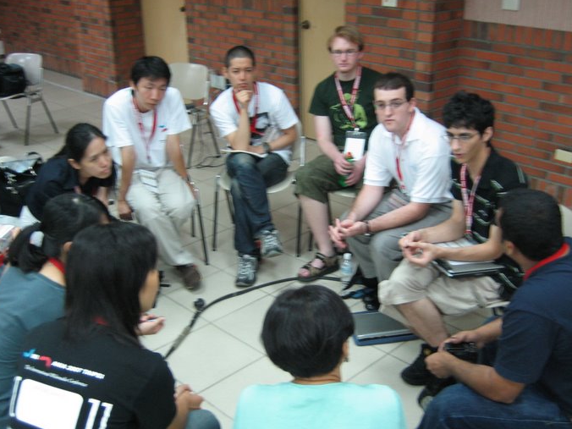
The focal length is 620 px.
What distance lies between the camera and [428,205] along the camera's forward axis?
9.56ft

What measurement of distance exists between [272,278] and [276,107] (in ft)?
3.33

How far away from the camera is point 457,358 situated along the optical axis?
2.04 meters

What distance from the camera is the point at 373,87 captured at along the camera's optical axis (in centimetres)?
350

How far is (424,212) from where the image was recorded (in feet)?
9.56

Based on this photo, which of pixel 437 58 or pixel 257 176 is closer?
pixel 257 176

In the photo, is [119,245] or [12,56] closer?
[119,245]

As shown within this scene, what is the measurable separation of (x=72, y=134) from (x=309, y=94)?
9.61 feet

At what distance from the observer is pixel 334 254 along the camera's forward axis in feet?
11.6

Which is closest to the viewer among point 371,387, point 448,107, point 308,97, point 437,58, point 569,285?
point 371,387

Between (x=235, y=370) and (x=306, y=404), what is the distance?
149 centimetres

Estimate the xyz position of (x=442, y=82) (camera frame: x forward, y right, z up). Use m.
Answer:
(4.23, 1.07, 0.90)

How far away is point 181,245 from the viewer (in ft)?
11.7

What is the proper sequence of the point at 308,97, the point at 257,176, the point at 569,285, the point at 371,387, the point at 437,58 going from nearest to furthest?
the point at 371,387
the point at 569,285
the point at 257,176
the point at 437,58
the point at 308,97

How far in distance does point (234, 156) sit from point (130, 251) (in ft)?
6.81

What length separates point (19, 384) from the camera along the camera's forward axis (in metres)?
1.46

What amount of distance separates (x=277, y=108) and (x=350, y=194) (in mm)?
699

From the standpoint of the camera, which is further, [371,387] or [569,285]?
[569,285]

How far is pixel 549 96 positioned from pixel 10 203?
10.5 feet

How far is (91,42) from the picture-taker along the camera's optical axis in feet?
22.9

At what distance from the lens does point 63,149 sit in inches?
121

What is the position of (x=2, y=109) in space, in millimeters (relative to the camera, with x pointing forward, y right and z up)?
(6866, -3134, 1161)

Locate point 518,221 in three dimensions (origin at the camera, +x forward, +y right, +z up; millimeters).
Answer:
(1808, 680, -20)
